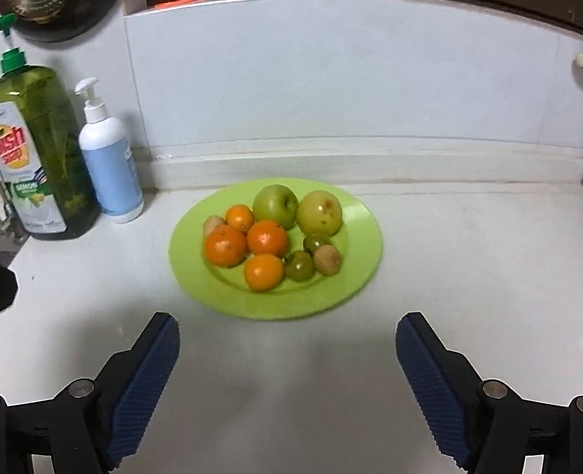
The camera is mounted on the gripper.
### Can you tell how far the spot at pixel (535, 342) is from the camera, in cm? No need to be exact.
26 centimeters

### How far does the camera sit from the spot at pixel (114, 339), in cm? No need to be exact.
29 centimeters

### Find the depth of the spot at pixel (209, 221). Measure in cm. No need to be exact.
37 centimeters

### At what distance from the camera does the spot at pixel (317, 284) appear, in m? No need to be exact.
0.32 meters

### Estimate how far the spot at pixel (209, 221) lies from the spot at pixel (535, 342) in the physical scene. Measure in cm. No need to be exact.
35 centimeters

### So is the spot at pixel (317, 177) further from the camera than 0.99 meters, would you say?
no

